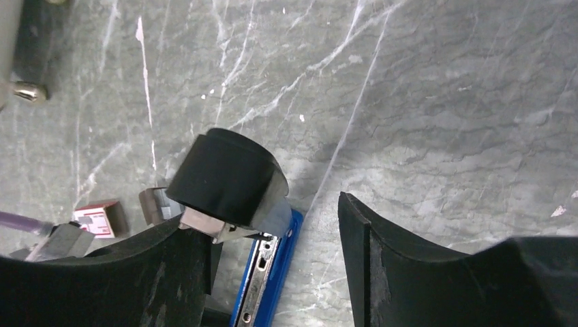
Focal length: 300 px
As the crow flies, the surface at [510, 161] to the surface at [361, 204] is 106 mm.
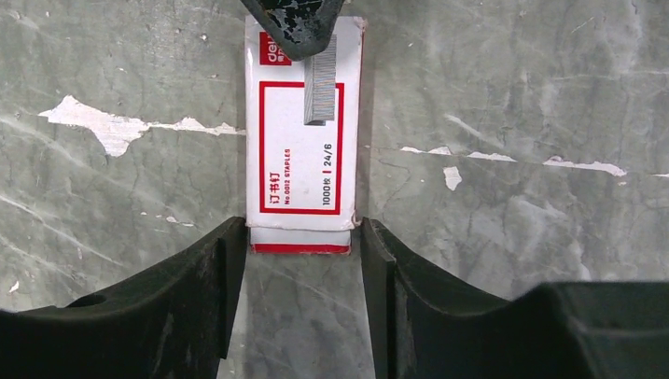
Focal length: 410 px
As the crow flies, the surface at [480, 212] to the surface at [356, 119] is 61 mm.
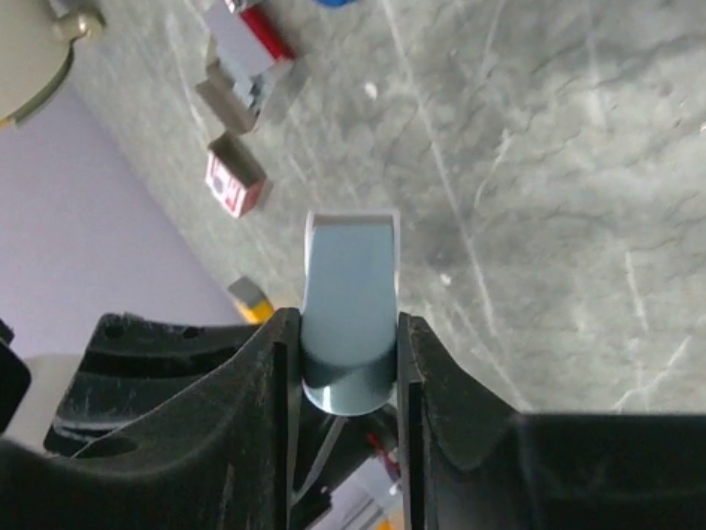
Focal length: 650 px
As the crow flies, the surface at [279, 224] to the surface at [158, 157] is 245 mm.
